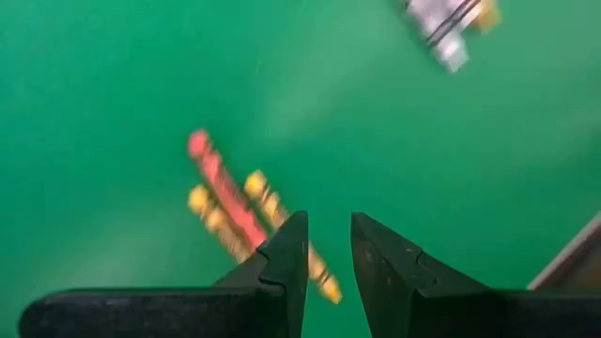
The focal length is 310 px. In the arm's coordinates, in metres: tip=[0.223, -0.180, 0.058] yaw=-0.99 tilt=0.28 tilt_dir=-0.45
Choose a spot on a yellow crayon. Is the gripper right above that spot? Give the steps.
Yellow crayon: at (266, 197)
Going straight down, the gripper lands at: (294, 183)
Error right in the image ≈ -0.016 m
Error up in the image ≈ -0.006 m
Image right, in the arm's axes = (cos(yaw), sin(yaw)) = (cos(-0.99), sin(-0.99)) = (0.549, -0.836)
Image up, in the arm's axes = (-sin(yaw), cos(yaw)) = (0.836, 0.549)
Move = error right × image right + error up × image up = -0.016 × (0.549, -0.836) + (-0.006) × (0.836, 0.549) = (-0.014, 0.010) m
New position = tip + move = (0.223, -0.180) + (-0.014, 0.010) = (0.209, -0.170) m
Length of the move = √((-0.014)² + 0.010²) = 0.017 m
Lined up (within 0.02 m)? 0.017 < 0.02, so yes
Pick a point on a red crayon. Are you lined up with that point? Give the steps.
Red crayon: at (205, 155)
Going straight down, the gripper lands at: (294, 183)
Error right in the image ≈ -0.046 m
Error up in the image ≈ 0.018 m
Image right, in the arm's axes = (cos(yaw), sin(yaw)) = (cos(-0.99), sin(-0.99)) = (0.549, -0.836)
Image up, in the arm's axes = (-sin(yaw), cos(yaw)) = (0.836, 0.549)
Move = error right × image right + error up × image up = -0.046 × (0.549, -0.836) + 0.018 × (0.836, 0.549) = (-0.010, 0.048) m
New position = tip + move = (0.223, -0.180) + (-0.010, 0.048) = (0.213, -0.132) m
Length of the move = √((-0.010)² + 0.048²) = 0.049 m
Lined up (within 0.02 m)? 0.049 ≥ 0.02, so no
